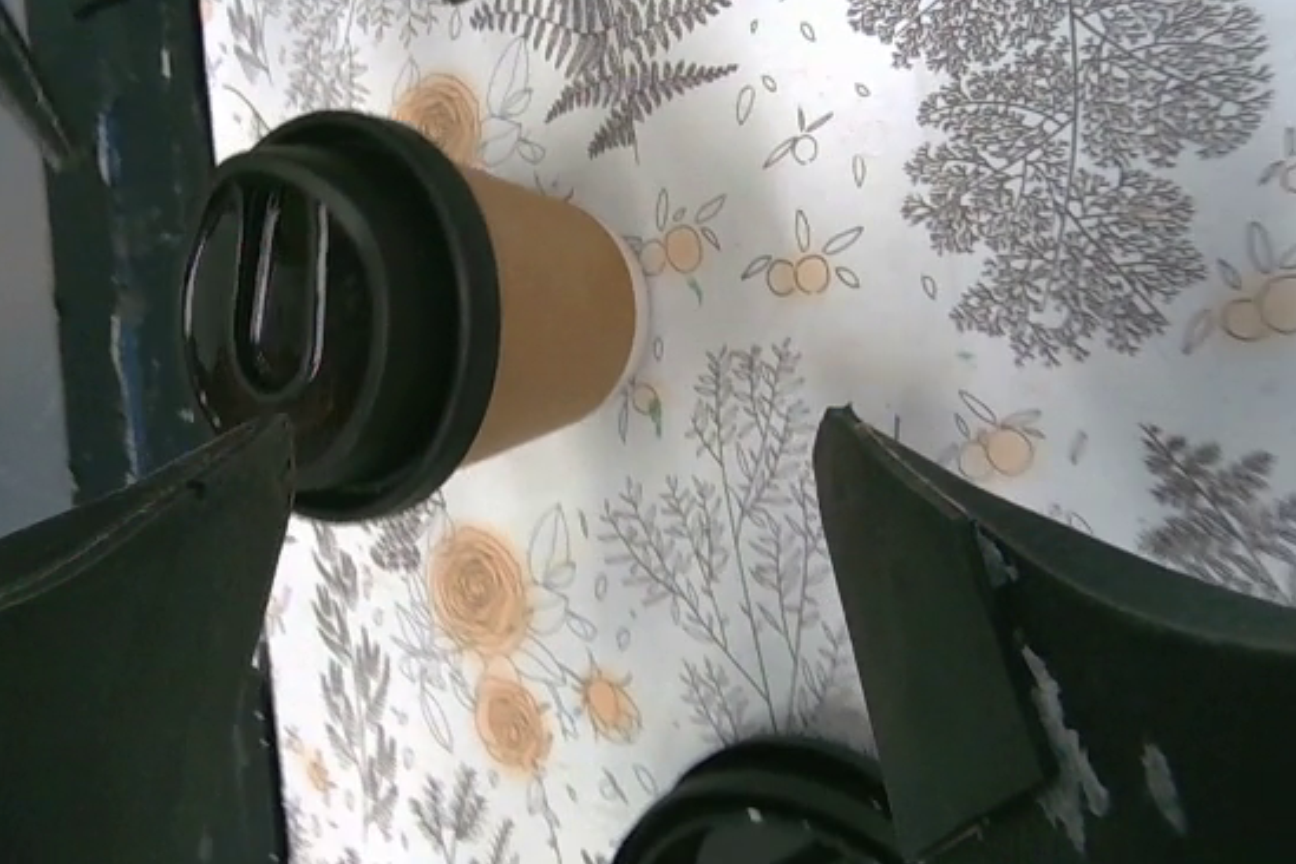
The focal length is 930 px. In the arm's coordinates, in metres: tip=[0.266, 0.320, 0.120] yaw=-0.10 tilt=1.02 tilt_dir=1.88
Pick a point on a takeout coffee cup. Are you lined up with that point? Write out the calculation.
Takeout coffee cup: pixel (428, 310)
Spot straight below the gripper: (785, 403)
Error right in the picture ≈ -0.033 m
Error up in the picture ≈ 0.021 m
Picture right, in the arm's axes = (cos(yaw), sin(yaw)) = (cos(-0.10), sin(-0.10)) = (0.995, -0.100)
Picture up, in the arm's axes = (-sin(yaw), cos(yaw)) = (0.100, 0.995)
Move = error right × picture right + error up × picture up = -0.033 × (0.995, -0.100) + 0.021 × (0.100, 0.995) = (-0.031, 0.024) m
New position = tip + move = (0.266, 0.320) + (-0.031, 0.024) = (0.235, 0.344) m
Length of the move = √((-0.031)² + 0.024²) = 0.039 m
Lined up (within 0.02 m)? 0.039 ≥ 0.02, so no
